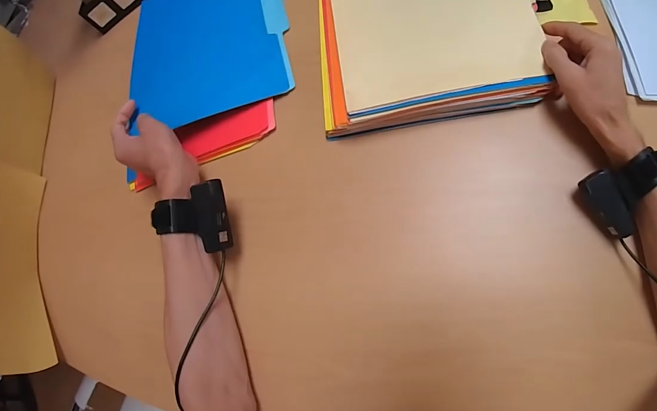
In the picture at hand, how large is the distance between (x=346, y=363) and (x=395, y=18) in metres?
0.37

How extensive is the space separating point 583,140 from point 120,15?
84.1cm

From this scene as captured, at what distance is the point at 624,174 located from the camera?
0.25m

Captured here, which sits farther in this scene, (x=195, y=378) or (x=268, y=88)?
(x=268, y=88)

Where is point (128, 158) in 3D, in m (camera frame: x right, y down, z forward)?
(-0.232, -0.049, 0.375)

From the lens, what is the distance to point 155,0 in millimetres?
494

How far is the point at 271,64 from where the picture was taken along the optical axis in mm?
433

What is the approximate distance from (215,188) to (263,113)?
0.12 m

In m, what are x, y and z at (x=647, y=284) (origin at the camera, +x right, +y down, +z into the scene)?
(0.311, 0.088, 0.255)

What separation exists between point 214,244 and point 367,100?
212 millimetres

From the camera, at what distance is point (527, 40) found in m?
0.32

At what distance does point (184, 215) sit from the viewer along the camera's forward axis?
1.210 feet

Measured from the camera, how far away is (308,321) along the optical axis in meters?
0.36

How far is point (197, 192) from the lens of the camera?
1.186 ft

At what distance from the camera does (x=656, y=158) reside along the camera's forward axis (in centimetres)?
22.7

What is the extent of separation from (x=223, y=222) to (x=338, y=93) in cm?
17.7

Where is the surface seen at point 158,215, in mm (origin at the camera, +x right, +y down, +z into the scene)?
(-183, 13, 364)

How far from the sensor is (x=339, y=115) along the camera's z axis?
1.207 feet

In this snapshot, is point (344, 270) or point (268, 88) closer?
point (344, 270)

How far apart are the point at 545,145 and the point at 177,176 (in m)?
0.39
